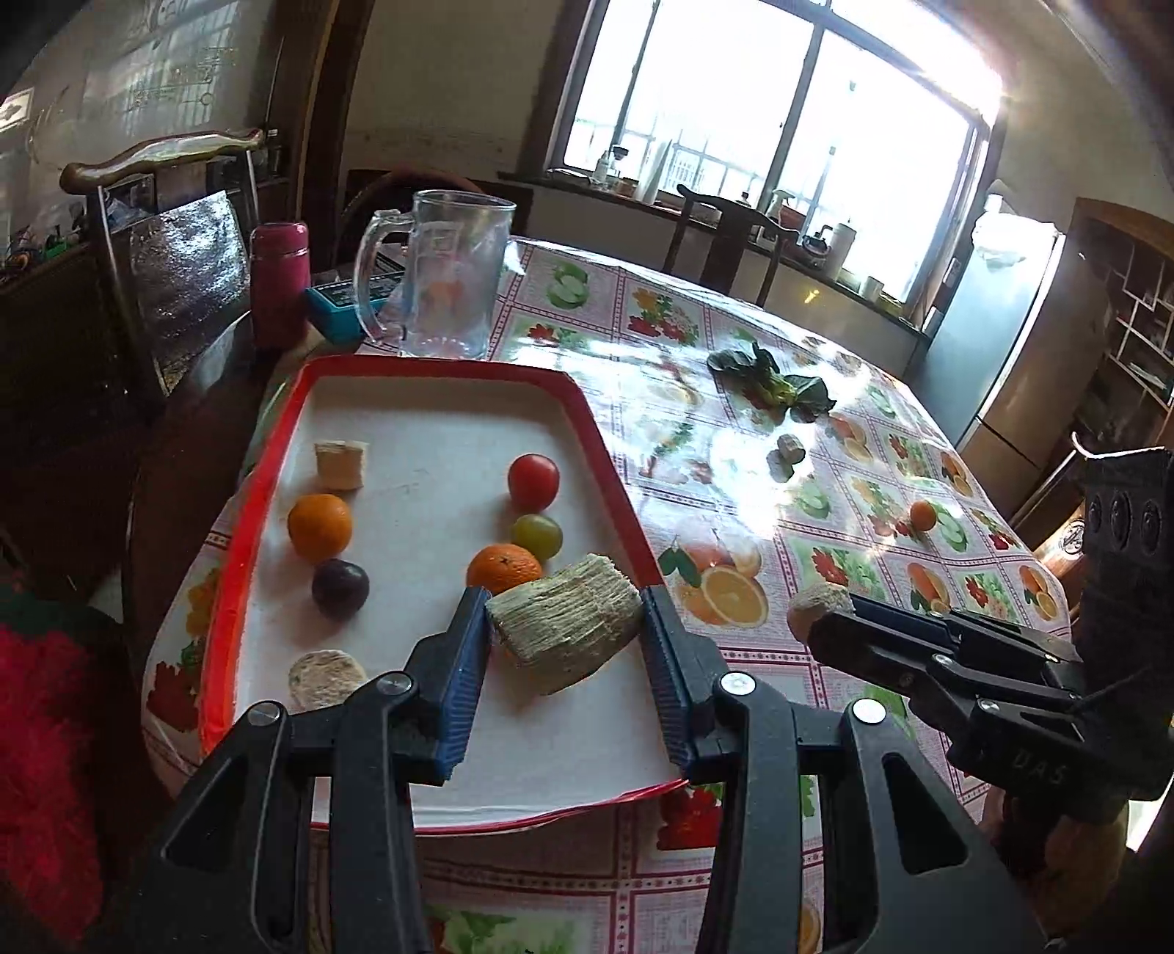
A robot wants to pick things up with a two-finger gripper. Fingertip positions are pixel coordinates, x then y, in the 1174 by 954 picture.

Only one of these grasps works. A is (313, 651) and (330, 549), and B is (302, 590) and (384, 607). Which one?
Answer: B

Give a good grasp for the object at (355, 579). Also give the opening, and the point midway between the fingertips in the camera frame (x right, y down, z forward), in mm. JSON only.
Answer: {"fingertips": [[294, 611], [392, 586]], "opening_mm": 50, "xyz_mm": [-104, 55, 190]}

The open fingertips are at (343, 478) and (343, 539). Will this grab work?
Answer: No

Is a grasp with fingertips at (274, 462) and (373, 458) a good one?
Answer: No

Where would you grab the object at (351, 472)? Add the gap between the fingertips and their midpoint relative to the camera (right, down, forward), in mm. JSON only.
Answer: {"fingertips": [[292, 477], [395, 475]], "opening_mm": 64, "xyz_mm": [-129, -3, 242]}

